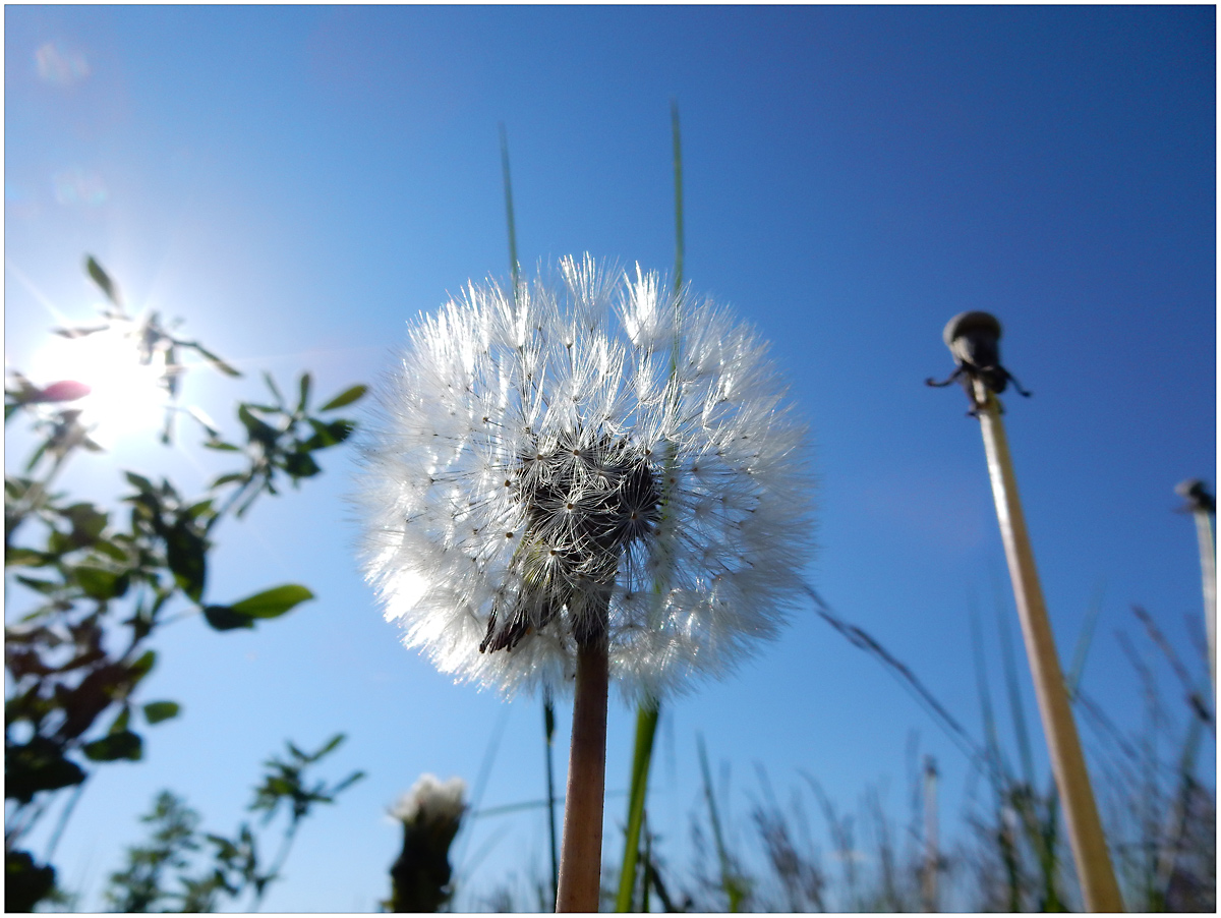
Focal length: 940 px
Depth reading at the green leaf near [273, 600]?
around 174 mm
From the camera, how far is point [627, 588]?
around 242 mm
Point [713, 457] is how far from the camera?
around 253 mm
